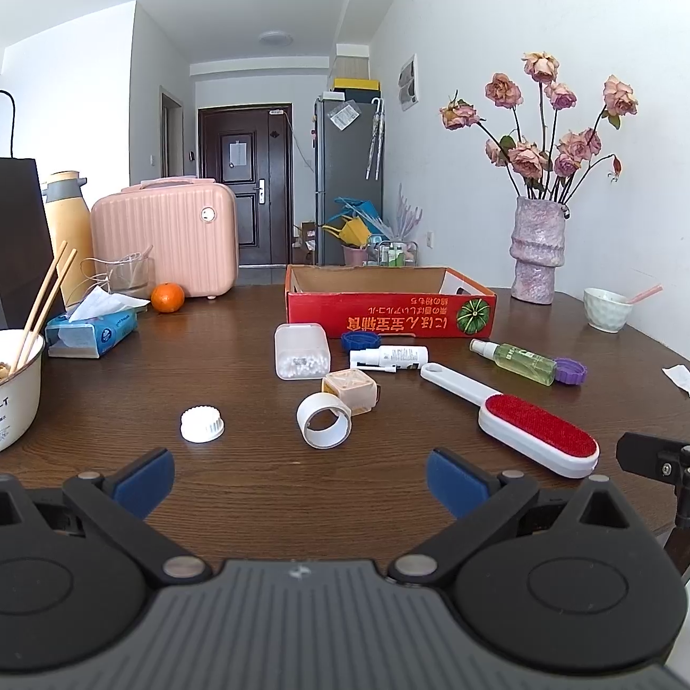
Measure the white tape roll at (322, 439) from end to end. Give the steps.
Physical size ≈ 5.1 cm
Opposite edges: (324, 392), (324, 448)
Apparent size = 448 - 392 = 56 px
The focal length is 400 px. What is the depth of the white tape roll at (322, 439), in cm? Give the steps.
Depth = focal length * physical size / apparent size = 400 * 5.1 / 56 = 36.4 cm
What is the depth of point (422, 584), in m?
0.06
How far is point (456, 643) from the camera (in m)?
0.04
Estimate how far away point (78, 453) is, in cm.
32.9
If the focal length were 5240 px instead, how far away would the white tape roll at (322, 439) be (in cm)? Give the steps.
Depth = focal length * physical size / apparent size = 5240 * 5.1 / 56 = 477.2 cm
